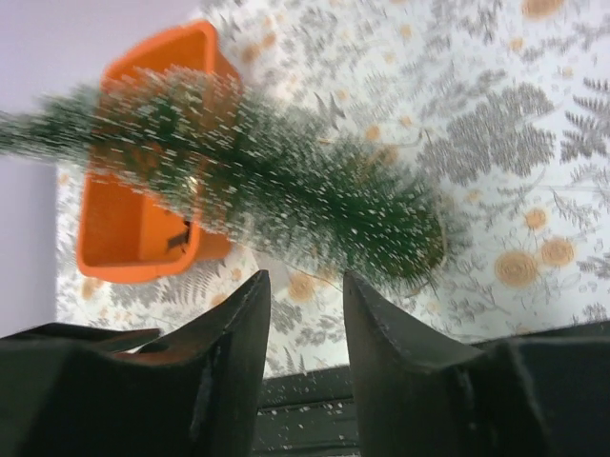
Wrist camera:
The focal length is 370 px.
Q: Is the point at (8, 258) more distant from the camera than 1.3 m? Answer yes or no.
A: No.
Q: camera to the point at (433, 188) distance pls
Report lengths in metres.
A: 0.444 m.
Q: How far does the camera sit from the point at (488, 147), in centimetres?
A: 42.0 cm.
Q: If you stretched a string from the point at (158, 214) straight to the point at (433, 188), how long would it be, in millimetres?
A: 480 mm.
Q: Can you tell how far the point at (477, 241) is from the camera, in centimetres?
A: 40.9 cm.
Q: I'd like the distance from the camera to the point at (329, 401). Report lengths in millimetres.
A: 464 mm.
